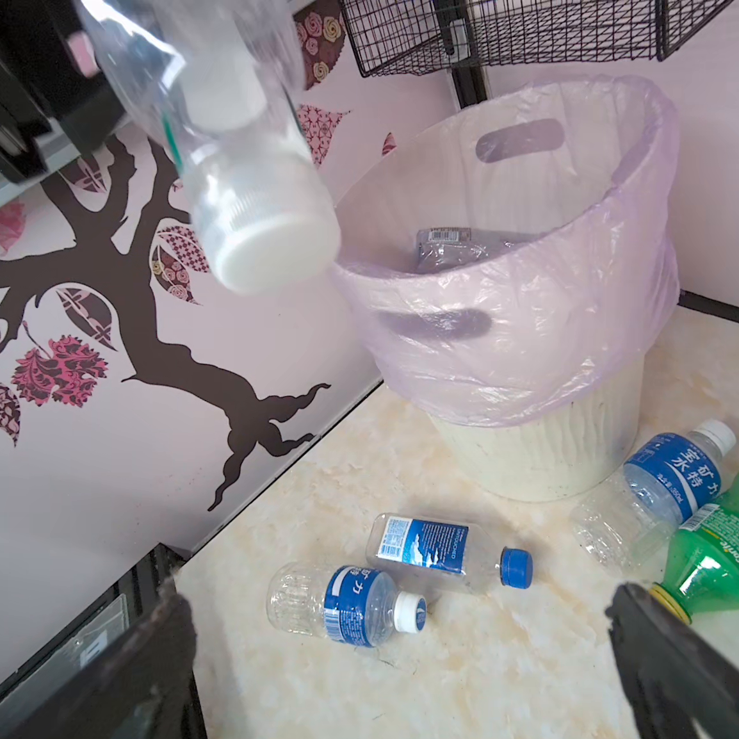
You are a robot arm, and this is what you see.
right or left: where does the blue-capped bottle at column 436, row 545 have to go to get to the blue-labelled white-capped bottle at column 669, row 480?
right
Taking the blue label at column 344, row 602 as the reference point, is the blue-labelled white-capped bottle at column 669, row 480 to the right or to the left in the picture?
right
Would moving the gripper to the right take it away from the green Sprite bottle at column 736, row 539? Yes or no?
no
